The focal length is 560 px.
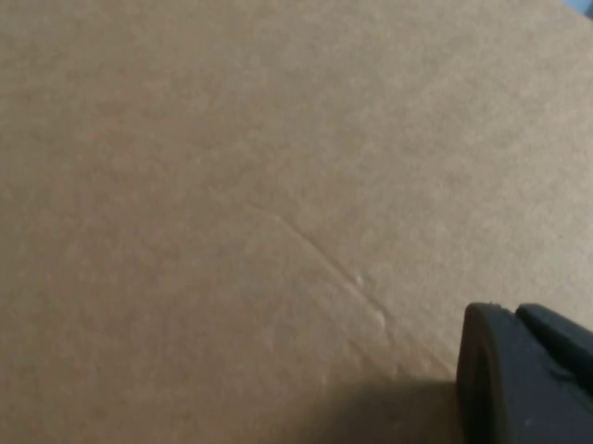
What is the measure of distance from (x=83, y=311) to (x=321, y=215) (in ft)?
0.206

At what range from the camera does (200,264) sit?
137 millimetres

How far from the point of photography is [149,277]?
13.4 cm

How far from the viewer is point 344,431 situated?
0.120 m

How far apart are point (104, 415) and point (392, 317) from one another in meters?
0.068

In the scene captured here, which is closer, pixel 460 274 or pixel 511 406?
pixel 511 406

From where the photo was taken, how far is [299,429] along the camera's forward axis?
0.120 metres

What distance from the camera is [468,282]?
0.471 feet

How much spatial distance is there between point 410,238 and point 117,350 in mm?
78

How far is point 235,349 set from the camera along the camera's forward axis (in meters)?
0.127

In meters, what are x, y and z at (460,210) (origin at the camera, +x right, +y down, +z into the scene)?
(0.047, -0.005, 0.156)

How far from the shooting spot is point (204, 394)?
0.397ft

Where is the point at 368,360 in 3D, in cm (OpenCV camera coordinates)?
(1.8, 3.0, 12.9)

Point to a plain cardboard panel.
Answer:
[233,185]

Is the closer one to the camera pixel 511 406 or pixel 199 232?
pixel 511 406

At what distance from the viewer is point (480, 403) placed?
0.101 metres

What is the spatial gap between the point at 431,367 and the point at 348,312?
0.074ft
